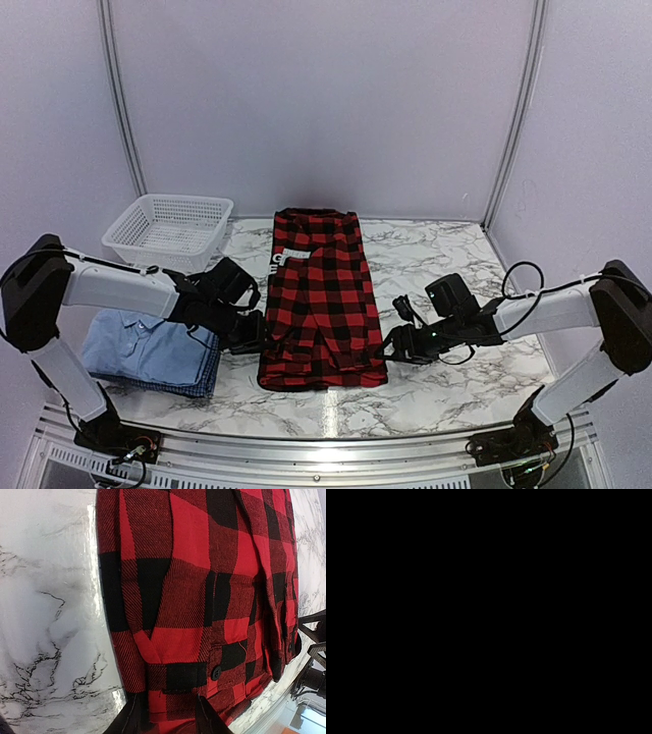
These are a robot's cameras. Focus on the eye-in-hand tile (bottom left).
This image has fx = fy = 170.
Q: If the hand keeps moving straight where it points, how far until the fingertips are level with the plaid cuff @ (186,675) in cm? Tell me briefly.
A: Something like 1.0 centimetres.
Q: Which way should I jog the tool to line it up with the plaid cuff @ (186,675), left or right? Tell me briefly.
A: Right.
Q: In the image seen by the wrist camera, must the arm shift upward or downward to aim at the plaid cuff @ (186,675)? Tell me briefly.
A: In the picture, up.
